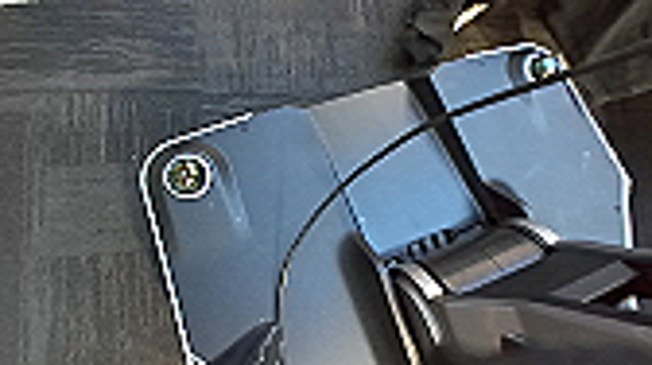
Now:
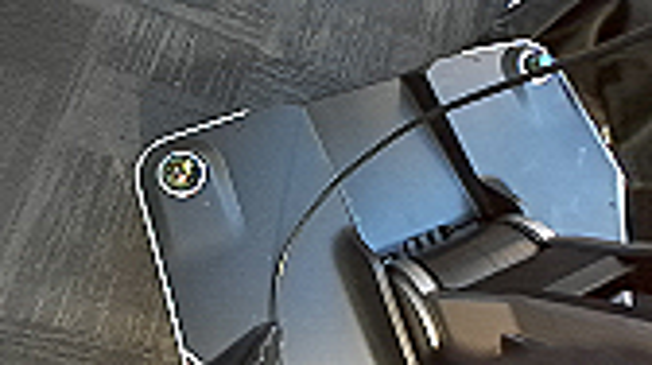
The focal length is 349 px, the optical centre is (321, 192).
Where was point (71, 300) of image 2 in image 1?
out of view
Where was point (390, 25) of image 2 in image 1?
[322, 18]
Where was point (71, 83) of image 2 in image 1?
[27, 197]
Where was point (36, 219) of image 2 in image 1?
[49, 341]
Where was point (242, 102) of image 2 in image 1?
hidden
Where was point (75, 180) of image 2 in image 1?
[71, 290]
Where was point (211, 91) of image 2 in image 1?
hidden
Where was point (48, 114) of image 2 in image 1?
[17, 236]
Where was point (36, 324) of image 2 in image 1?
out of view
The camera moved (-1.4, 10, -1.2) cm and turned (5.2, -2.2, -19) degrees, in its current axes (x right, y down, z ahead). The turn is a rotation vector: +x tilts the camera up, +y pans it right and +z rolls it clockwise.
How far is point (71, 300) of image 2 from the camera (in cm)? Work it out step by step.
Same point in image 1: out of view, so can't triangulate
Depth by eye ≈ 60.5 cm
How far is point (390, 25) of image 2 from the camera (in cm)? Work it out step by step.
Same point in image 1: (322, 18)
Lens distortion: small
Corrected for the turn = (322, 18) rotated by (-5.2, 2.2, 19) degrees = (384, 66)
Parallax in y = 66 − 25 = 41 px
Pixels from centre = 66 − 192 = -126 px
Depth = (focal length × move down − pixels from centre × move ahead) / parallax = (349 × 10 − (-126) × (-1.2)) / 41 = (3490 − 151.2) / 41 = 3338.8 / 41 = 81.4 cm
